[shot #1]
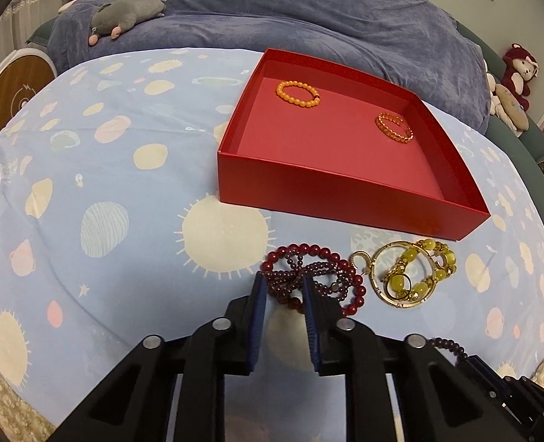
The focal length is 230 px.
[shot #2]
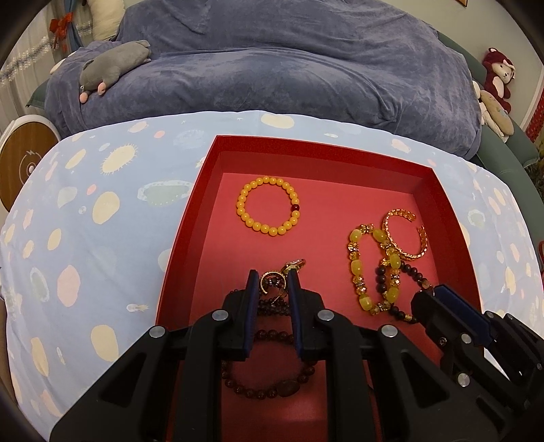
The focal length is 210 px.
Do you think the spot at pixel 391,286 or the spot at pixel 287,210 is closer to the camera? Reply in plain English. The spot at pixel 391,286 is closer to the camera.
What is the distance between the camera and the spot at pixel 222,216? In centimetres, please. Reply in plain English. Roughly 18.9 centimeters.
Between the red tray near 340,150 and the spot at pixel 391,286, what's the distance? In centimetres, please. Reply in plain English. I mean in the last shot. About 13.3 centimeters apart.
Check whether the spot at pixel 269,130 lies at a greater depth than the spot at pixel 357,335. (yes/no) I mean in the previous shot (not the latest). Yes
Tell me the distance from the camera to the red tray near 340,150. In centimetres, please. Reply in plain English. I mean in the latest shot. Somewhere near 18.5 centimeters.
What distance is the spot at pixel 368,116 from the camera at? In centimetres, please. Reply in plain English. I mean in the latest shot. Its depth is about 65.1 centimeters.
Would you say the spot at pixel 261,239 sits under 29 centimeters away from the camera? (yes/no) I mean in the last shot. Yes
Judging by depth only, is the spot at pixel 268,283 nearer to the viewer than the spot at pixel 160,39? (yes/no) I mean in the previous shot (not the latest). Yes
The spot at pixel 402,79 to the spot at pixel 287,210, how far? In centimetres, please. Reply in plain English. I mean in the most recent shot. They're about 103.2 centimeters apart.
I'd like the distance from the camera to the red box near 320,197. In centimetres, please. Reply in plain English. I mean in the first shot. About 15.4 centimeters.
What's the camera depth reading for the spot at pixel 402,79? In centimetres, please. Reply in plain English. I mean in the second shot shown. About 68.2 centimeters from the camera.
